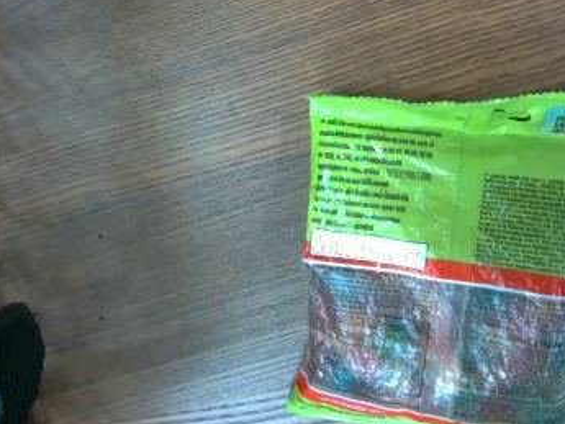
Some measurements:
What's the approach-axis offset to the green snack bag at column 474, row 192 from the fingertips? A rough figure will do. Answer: About 0.12 m, forward only.
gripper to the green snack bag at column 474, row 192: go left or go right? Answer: right
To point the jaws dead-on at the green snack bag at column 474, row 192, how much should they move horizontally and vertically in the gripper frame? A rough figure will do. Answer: Go 0.07 m to the right and 0.04 m down.
